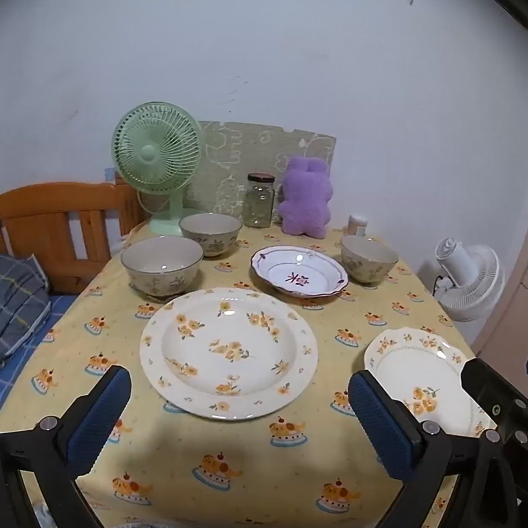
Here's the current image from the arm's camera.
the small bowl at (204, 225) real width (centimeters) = 10.2
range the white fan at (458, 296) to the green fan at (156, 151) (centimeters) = 93.5
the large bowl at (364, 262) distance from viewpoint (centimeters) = 43.2
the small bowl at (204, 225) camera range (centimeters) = 54.7
